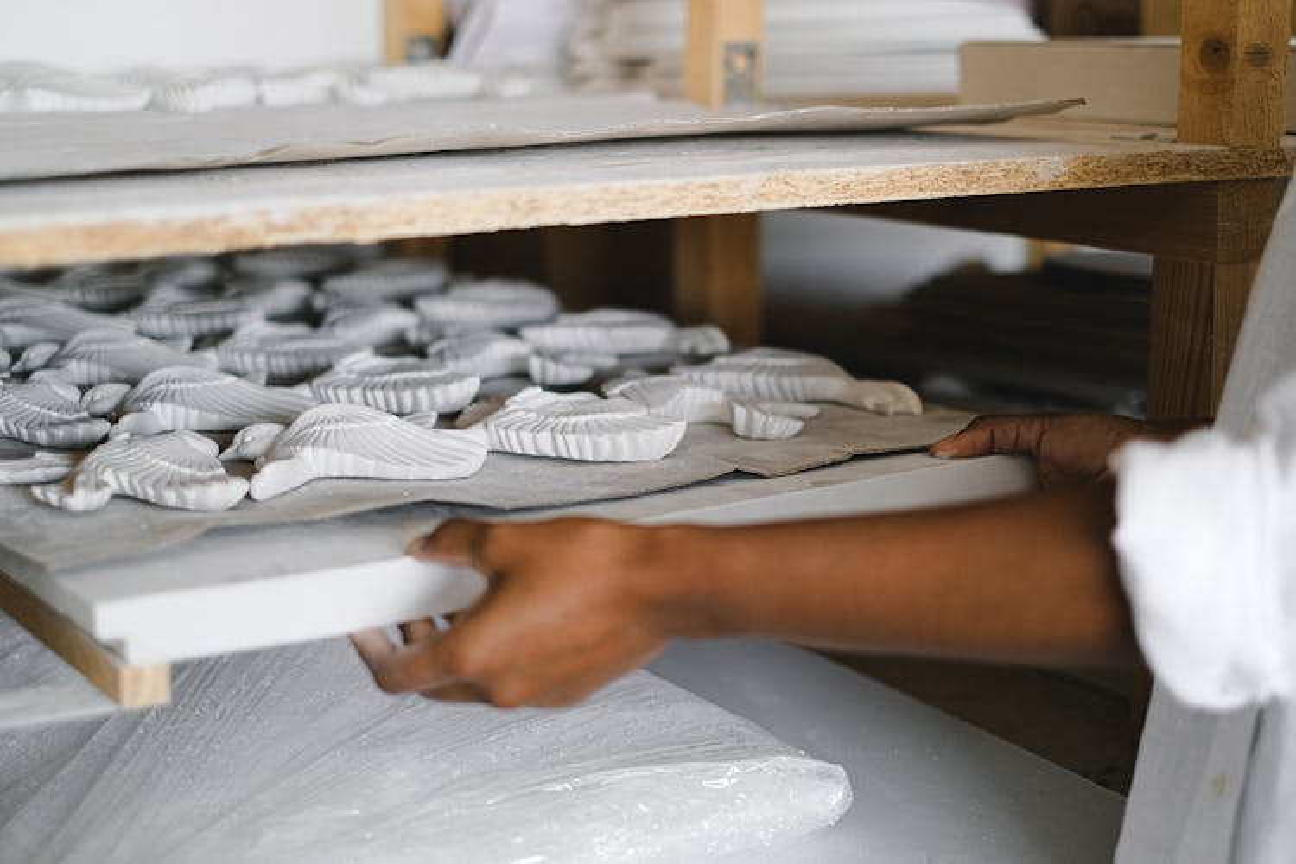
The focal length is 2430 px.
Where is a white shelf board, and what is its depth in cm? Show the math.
Pixel: (401, 586)
Endpoints: (35, 593), (1023, 462)
Span in pixels = √((1023 − 35)² + (593 − 462)²) = 997 px
Actual span ≈ 48.0 cm
Depth = focal length × actual span / span in pixels = 2430 × 48.0 / 997 = 117.0 cm
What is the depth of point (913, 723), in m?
1.55
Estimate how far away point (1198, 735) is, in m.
1.27
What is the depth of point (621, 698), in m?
1.46
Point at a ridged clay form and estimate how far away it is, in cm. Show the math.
Pixel: (800, 381)
Endpoints: (678, 367), (921, 401)
Span in pixels = √((921 − 678)² + (401 − 367)²) = 245 px
Actual span ≈ 15.6 cm
Depth = focal length × actual span / span in pixels = 2430 × 15.6 / 245 = 154.7 cm
